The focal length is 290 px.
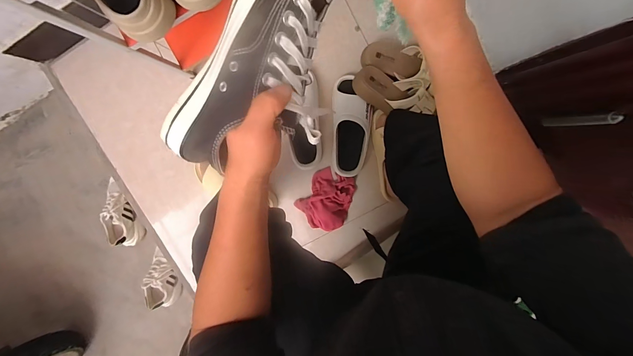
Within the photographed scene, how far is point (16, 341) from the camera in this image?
1.113 m

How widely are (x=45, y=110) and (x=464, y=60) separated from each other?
4.171ft

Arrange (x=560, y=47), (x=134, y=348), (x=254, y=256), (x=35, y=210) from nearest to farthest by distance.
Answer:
1. (x=254, y=256)
2. (x=560, y=47)
3. (x=35, y=210)
4. (x=134, y=348)

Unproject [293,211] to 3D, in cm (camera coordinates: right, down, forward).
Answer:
(-6.7, 9.8, 83.2)

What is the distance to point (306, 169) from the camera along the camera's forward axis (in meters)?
0.809

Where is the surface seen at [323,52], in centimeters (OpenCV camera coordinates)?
(1.9, -32.8, 75.5)

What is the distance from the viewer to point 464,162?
0.961 feet

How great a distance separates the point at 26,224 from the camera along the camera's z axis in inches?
40.34

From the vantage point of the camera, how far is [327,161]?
0.813m

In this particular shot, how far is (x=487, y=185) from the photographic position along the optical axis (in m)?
0.282

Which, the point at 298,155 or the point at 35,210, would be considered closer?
the point at 298,155

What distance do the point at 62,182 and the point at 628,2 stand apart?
1.443 m

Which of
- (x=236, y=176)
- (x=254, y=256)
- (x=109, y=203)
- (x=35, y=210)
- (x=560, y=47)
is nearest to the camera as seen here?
(x=236, y=176)

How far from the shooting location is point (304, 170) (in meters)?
0.813

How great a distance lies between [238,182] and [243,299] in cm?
13.7

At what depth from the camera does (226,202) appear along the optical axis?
28.7 centimetres

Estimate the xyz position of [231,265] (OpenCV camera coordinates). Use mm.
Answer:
(-89, 91, 300)

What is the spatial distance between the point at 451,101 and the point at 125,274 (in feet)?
4.002

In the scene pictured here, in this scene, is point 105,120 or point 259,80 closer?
point 259,80

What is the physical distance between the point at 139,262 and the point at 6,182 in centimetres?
54.3

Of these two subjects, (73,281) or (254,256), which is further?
(73,281)

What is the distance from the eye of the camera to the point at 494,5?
1.836ft

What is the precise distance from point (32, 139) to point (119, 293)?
2.022ft
